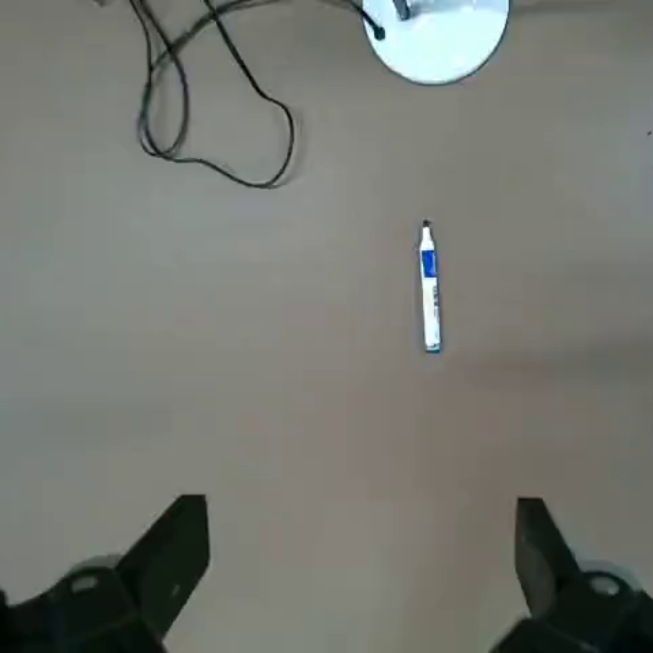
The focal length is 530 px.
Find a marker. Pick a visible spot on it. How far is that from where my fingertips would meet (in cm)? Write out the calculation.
Where the fingertips would meet: pixel (364, 505), depth ≈ 15.6 cm
Marker: pixel (427, 248), depth ≈ 54.5 cm
Forward = object depth − fingertip depth = 54.5 − 15.6 = 38.9 cm
Right of the fingertips ≈ 4.4 cm
Down from the fingertips ≈ -13.9 cm
Total distance = √(forward² + right² + down²) = √(38.9² + 4.4² + (-13.9)²) = 41.5 cm
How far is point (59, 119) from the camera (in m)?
0.553
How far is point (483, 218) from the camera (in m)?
0.540
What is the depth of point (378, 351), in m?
0.570
